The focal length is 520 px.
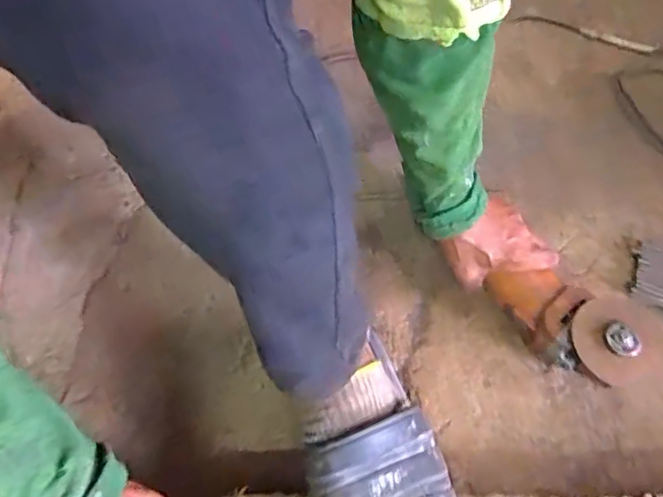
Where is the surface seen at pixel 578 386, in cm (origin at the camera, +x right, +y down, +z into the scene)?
(25.2, 14.0, 50.8)

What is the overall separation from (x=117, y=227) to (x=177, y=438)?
9.97 inches

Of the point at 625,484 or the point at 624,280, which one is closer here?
the point at 625,484

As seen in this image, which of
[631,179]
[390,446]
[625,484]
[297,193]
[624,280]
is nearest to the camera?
[297,193]

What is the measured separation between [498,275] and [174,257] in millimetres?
357

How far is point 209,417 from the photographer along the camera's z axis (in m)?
0.530

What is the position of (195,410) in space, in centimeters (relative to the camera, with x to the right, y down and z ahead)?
(-13.0, 15.8, 53.6)

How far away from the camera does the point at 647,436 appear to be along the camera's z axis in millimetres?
482

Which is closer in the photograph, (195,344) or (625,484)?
(625,484)

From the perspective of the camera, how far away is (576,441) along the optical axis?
48.5cm

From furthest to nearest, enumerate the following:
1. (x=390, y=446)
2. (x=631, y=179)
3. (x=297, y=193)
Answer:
(x=631, y=179)
(x=390, y=446)
(x=297, y=193)

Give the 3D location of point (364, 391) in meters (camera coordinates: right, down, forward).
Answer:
(0.029, 0.113, 0.416)

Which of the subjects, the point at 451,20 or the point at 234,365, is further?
the point at 234,365

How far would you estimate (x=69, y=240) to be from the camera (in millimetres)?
624

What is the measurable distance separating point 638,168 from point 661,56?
9.57 inches

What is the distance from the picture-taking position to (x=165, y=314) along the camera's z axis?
0.584 meters

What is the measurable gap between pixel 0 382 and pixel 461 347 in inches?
15.33

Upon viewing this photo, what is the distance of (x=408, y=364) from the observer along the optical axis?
0.539 meters

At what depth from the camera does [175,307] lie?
0.585 m

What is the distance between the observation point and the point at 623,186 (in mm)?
606

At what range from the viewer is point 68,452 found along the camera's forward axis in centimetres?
36.4

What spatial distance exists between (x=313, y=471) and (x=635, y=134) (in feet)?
1.860

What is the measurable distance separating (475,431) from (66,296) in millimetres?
452
